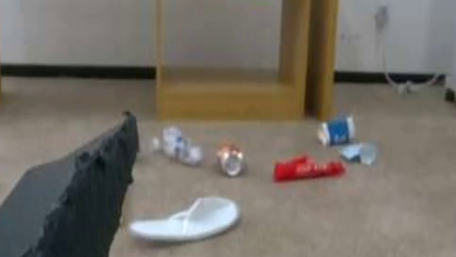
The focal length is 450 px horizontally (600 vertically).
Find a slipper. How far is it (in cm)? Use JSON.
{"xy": [211, 216], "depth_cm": 104.9}
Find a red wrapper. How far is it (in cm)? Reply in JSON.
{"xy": [305, 167], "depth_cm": 131.5}
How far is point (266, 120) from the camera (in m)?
1.773
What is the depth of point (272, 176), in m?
1.330
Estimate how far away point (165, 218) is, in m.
1.085
